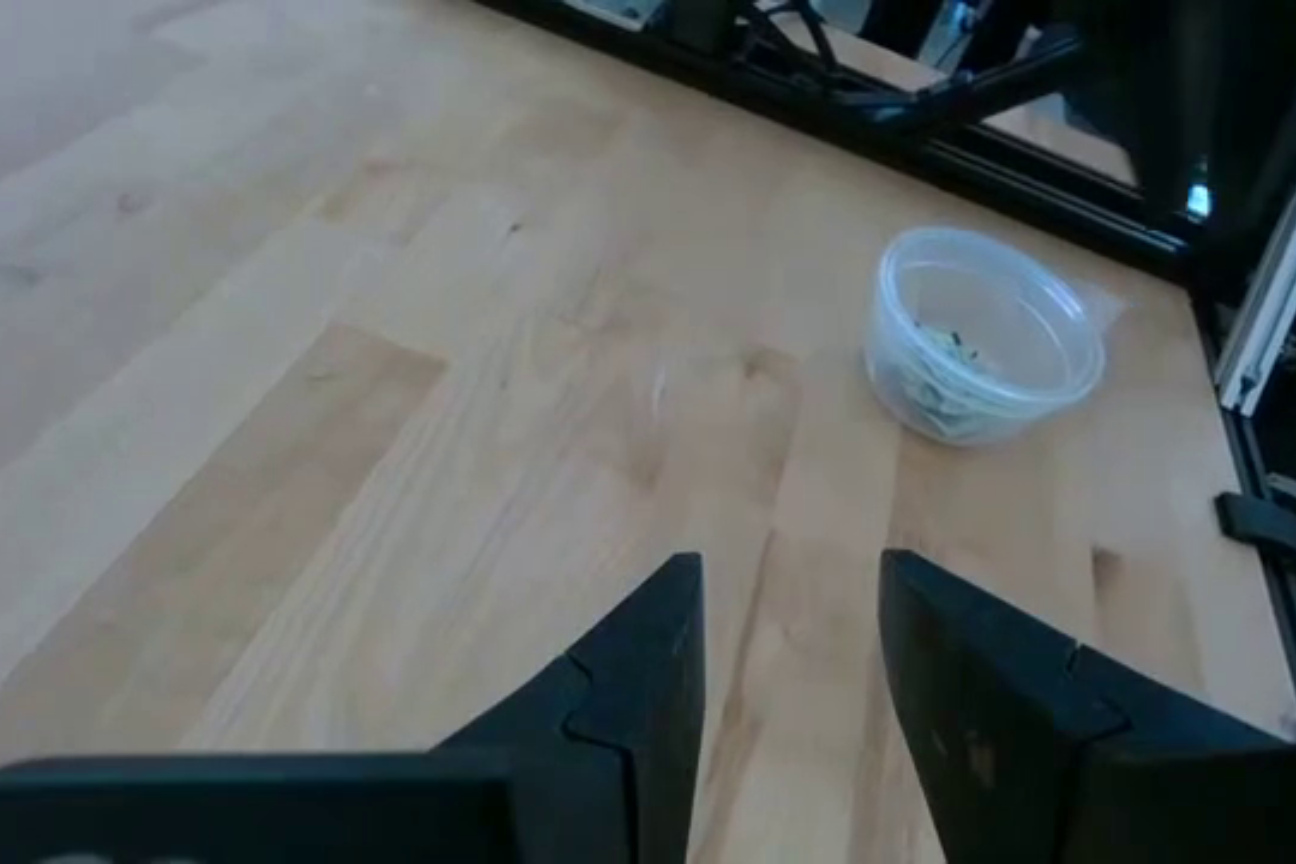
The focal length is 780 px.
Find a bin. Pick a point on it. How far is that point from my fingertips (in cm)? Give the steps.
Where the fingertips would meet: pixel (786, 576), depth ≈ 11.0 cm
Bin: pixel (1088, 337), depth ≈ 33.7 cm
Ahead = object depth - fingertip depth = 33.7 - 11.0 = 22.7 cm
Right of the fingertips ≈ 15.3 cm
Down from the fingertips ≈ -6.4 cm
Straight-line distance = √(ahead² + right² + down²) = √(22.7² + 15.3² + (-6.4)²) = 28.1 cm
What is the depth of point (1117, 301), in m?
0.472
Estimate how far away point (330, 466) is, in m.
0.265
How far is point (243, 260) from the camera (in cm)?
31.0
